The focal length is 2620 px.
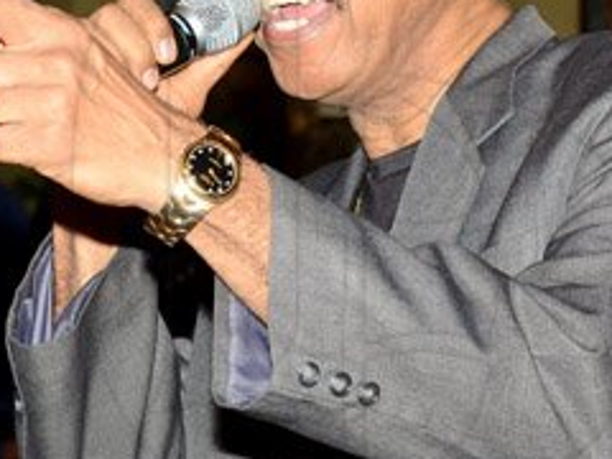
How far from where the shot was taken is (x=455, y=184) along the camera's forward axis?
1.88 metres

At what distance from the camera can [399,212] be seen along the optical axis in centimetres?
190

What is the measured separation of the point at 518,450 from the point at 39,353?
0.47 meters

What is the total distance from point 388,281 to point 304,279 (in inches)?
2.1

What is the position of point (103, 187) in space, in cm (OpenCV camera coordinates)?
(-12, -2, 152)

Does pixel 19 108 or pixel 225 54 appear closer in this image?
pixel 19 108

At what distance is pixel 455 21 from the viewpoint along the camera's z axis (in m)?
2.01

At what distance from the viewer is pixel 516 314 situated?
1609mm

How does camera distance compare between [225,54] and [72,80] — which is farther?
[225,54]

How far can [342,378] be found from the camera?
1599 millimetres

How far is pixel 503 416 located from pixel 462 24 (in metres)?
0.50

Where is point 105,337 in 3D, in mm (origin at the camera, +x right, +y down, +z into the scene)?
(-149, 81, 1962)

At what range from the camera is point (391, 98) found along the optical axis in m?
2.02

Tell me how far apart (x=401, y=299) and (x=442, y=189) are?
11.3 inches

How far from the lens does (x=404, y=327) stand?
160cm

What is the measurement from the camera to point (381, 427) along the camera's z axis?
5.27 feet

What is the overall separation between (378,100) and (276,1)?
0.20m

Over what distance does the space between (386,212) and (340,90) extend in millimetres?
152

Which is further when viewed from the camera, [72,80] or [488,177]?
[488,177]

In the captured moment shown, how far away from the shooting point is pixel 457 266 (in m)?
1.63

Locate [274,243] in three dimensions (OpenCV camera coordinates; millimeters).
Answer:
(-19, 9, 1597)
